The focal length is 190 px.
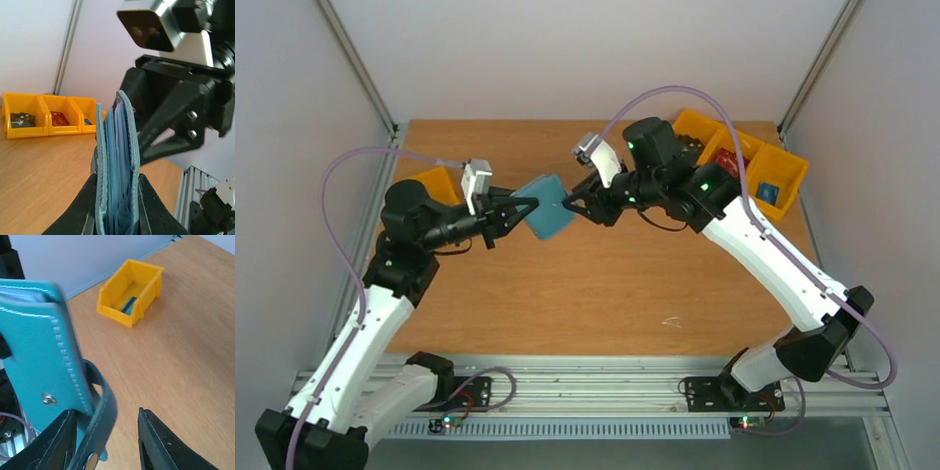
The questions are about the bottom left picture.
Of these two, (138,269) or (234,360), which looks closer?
(234,360)

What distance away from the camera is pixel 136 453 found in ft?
1.254

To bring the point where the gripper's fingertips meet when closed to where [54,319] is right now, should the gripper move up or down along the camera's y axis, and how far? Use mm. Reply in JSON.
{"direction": "up", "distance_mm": 44}

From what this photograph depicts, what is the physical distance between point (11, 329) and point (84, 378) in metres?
0.038

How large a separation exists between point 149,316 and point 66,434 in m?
0.497

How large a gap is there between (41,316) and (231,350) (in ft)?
1.577

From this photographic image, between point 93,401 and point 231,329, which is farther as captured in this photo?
point 231,329

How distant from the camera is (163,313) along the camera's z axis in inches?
21.17

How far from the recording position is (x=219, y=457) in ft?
1.170

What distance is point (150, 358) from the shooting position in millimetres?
478

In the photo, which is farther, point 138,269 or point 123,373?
point 138,269

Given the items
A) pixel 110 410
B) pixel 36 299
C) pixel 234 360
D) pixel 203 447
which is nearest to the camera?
pixel 36 299

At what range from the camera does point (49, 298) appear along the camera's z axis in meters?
0.072

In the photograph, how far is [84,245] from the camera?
599 mm

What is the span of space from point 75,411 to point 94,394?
0.041 ft

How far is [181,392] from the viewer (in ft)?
1.394

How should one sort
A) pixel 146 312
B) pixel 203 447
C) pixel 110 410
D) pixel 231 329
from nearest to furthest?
pixel 110 410 → pixel 203 447 → pixel 231 329 → pixel 146 312

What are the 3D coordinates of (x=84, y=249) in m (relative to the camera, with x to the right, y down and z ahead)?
(-0.108, -0.331, 0.610)

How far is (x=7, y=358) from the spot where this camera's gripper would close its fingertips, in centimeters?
6.4

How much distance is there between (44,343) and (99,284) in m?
0.623

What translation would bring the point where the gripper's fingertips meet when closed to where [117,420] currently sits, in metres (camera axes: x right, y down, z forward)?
(0.005, 0.115, 0.324)

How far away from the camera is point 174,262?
63.1 cm

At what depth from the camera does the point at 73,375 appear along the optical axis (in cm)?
7.4

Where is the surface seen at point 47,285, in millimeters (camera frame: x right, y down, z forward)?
(-26, -25, 70)

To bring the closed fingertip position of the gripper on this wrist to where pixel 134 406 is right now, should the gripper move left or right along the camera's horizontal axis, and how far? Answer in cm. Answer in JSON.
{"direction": "right", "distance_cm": 4.2}

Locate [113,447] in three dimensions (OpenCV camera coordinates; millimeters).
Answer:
(-8, 196, 395)

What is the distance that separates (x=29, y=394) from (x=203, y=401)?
385 mm
